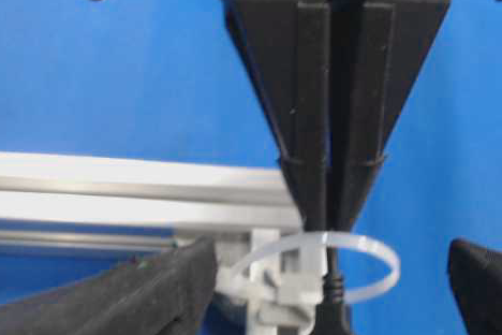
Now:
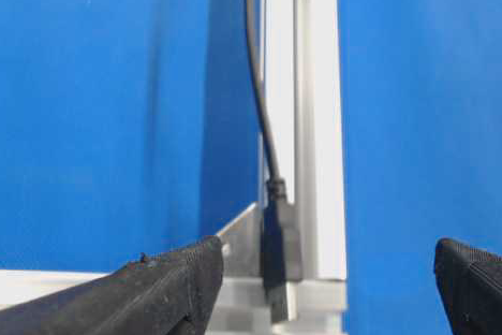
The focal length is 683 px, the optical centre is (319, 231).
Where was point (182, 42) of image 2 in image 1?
out of view
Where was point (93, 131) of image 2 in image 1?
out of view
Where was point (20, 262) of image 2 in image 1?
out of view
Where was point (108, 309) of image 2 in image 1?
on the gripper
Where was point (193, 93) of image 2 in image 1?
out of view
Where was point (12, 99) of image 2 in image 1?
out of view
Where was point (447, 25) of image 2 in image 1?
out of view
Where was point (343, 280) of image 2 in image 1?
out of view
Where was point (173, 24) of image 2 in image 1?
out of view
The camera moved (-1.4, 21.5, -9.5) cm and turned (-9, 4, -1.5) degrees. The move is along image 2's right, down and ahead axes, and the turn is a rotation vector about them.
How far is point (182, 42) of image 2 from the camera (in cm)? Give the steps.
Same point in image 1: out of view, so can't triangulate
Depth ≈ 30.1 cm
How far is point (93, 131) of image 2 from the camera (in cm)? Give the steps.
Same point in image 1: out of view, so can't triangulate
Depth ≈ 27.5 cm
